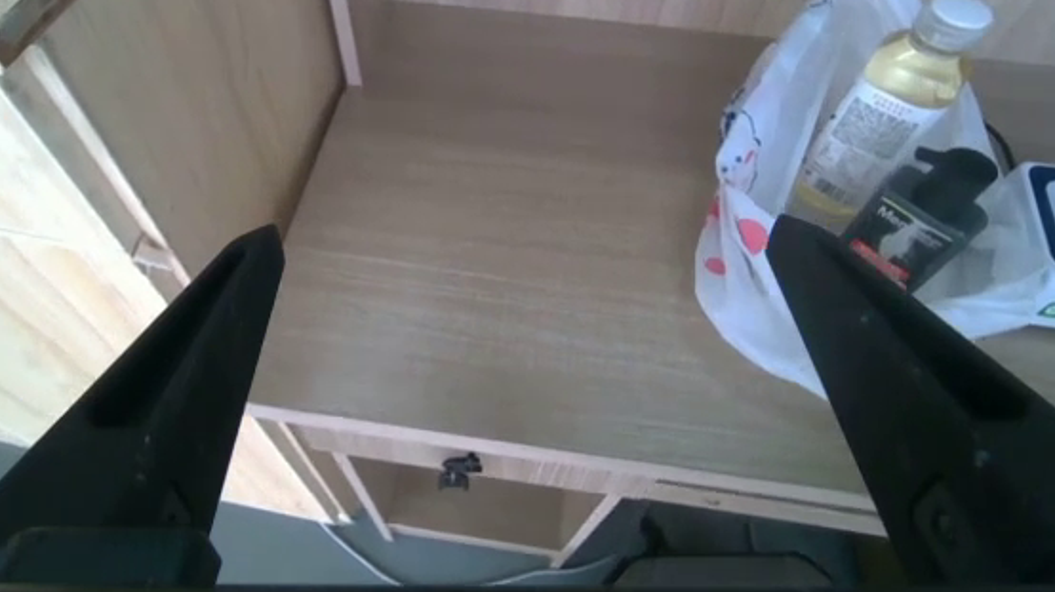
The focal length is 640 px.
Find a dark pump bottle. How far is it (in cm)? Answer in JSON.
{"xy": [918, 219], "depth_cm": 41.6}
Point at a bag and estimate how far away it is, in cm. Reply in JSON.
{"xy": [865, 6], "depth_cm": 50.4}
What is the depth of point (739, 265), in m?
0.450
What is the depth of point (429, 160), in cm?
56.3
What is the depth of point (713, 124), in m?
0.595
